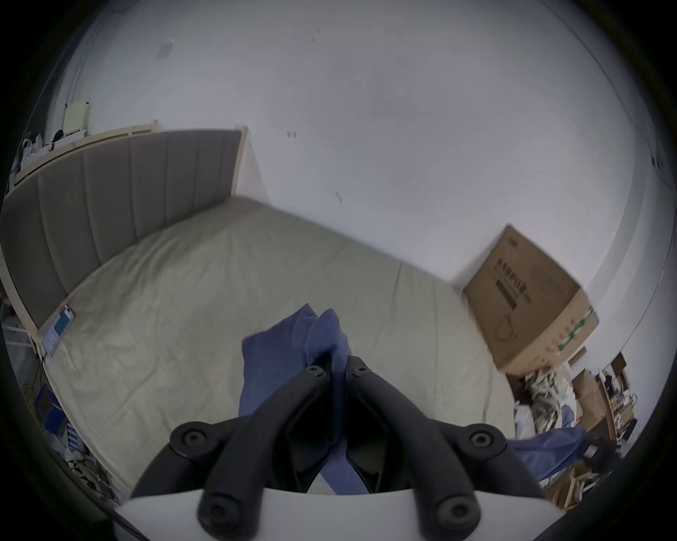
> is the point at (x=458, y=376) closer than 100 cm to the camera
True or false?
True.
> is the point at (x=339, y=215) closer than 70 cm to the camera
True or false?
False.
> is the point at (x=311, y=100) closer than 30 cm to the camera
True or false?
False.
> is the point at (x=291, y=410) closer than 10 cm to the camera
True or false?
True.
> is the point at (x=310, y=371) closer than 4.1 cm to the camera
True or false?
False.
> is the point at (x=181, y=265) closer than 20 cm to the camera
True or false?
False.
